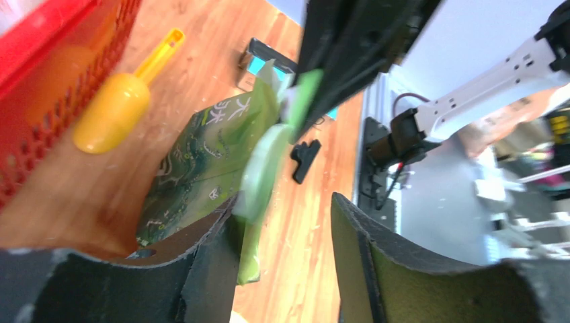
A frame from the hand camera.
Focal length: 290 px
The additional distance from the camera to point (x=181, y=182), beyond point (x=288, y=101), is 11.0cm.
The distance between the lens and point (x=131, y=239) is 34.4cm.
The distance between the lens and point (x=71, y=236) is 31.4cm.
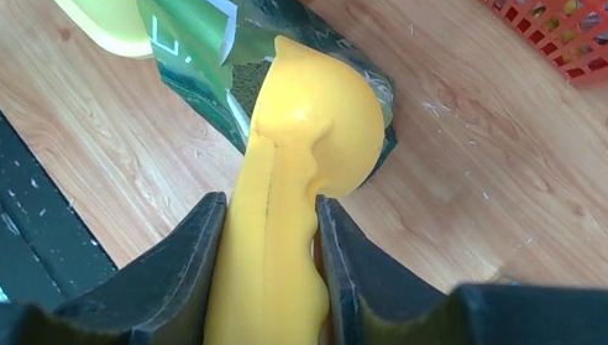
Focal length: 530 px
The additional distance from the camera to point (x=209, y=218), beyond point (x=368, y=303), is 4.6cm.
The distance between the lens and point (x=40, y=115) is 57.5cm.
The distance between the lens and point (x=482, y=252) is 49.7cm.
